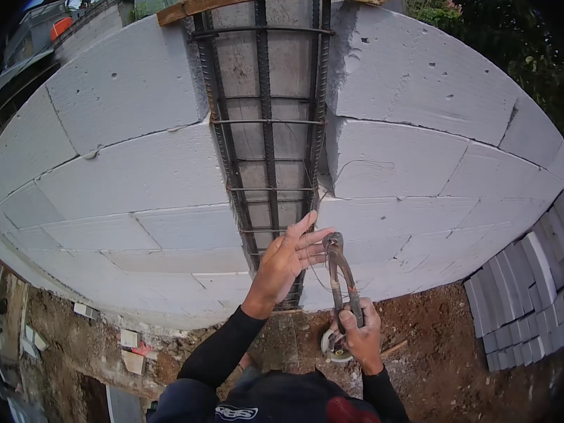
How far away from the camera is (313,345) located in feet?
4.021

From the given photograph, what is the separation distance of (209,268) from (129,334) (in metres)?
1.394

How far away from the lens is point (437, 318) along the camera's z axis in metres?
1.156

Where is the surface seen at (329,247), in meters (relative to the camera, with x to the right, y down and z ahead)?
(0.069, 0.051, 0.304)

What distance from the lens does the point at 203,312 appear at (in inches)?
48.20

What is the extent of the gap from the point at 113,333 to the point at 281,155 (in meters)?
2.017

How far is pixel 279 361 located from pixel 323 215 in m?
1.117

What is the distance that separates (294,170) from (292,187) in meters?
0.056

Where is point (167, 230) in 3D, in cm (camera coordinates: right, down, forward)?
(-30.5, 4.7, 52.1)

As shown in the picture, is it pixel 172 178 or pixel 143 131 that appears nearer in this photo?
pixel 143 131

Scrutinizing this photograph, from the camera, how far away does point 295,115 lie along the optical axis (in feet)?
1.376

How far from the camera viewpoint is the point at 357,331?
30.9 centimetres

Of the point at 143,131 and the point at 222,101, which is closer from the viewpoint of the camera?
the point at 143,131

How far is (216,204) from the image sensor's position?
18.44 inches

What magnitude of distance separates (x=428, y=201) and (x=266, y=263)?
0.484 meters

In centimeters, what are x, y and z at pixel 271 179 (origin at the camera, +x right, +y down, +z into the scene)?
(-2.1, -6.8, 45.4)

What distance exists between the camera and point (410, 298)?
4.233ft

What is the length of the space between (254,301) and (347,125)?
1.067 feet

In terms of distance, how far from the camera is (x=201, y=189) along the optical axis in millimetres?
426

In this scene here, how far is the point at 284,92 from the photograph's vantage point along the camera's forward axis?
376mm
